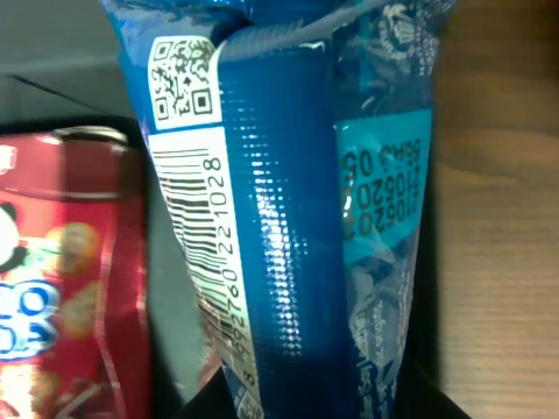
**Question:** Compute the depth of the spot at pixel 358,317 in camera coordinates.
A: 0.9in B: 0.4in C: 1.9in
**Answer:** C

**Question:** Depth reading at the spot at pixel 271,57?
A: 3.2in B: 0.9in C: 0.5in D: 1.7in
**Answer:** D

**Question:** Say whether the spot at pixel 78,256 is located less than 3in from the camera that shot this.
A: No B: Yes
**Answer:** A

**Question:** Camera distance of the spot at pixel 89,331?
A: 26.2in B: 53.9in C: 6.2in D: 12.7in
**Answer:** C

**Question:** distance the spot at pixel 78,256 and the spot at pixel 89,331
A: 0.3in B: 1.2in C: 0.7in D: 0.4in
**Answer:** B

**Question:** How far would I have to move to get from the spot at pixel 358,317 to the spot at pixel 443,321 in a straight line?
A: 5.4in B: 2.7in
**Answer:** A

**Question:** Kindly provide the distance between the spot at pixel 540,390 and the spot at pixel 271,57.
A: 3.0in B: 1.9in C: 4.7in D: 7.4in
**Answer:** D

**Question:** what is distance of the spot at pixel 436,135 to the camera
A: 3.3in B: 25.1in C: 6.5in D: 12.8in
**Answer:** C

